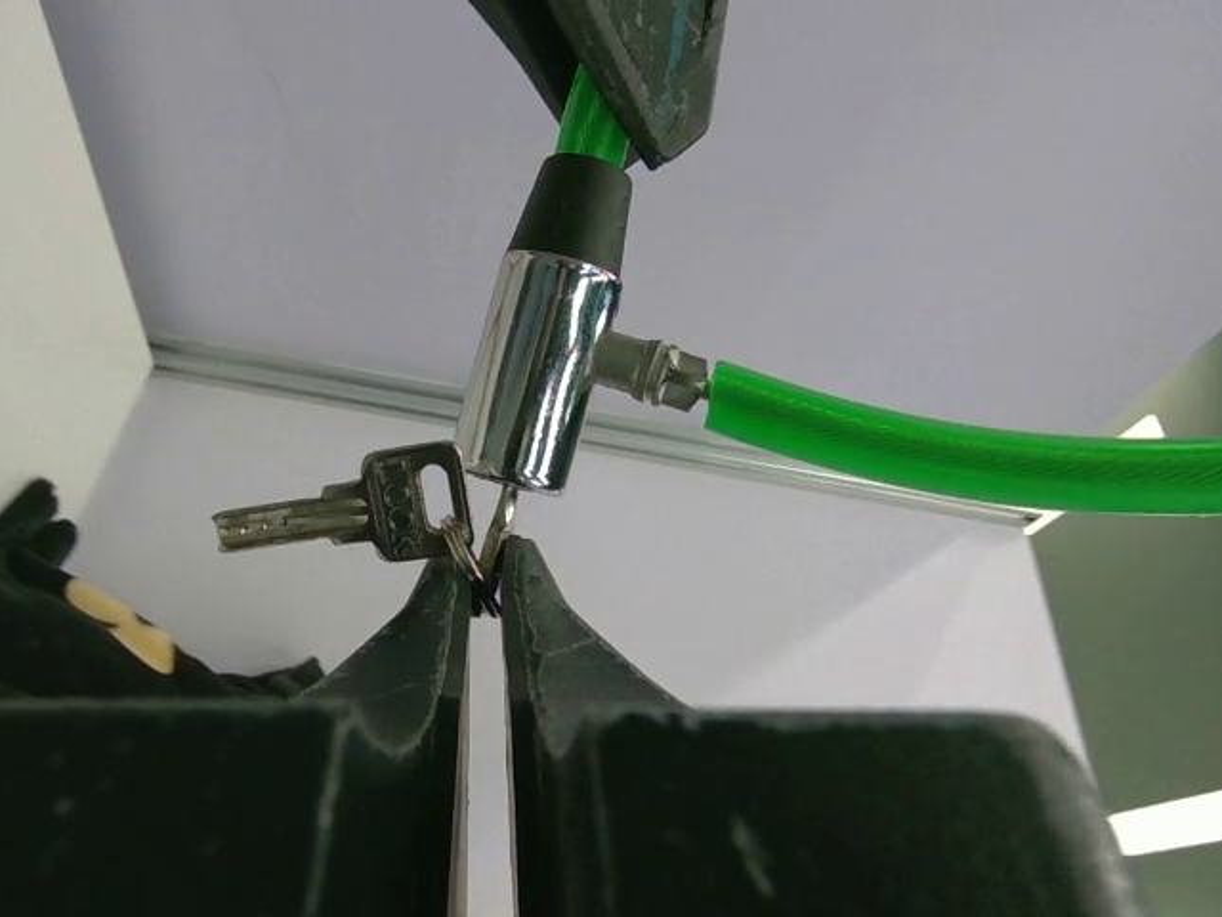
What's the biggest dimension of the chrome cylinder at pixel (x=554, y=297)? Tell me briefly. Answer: close to 39 mm
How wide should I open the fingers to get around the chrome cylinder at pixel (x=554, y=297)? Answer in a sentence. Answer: I'd say 20 mm.
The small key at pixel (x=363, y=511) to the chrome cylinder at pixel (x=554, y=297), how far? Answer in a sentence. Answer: It's about 47 mm.
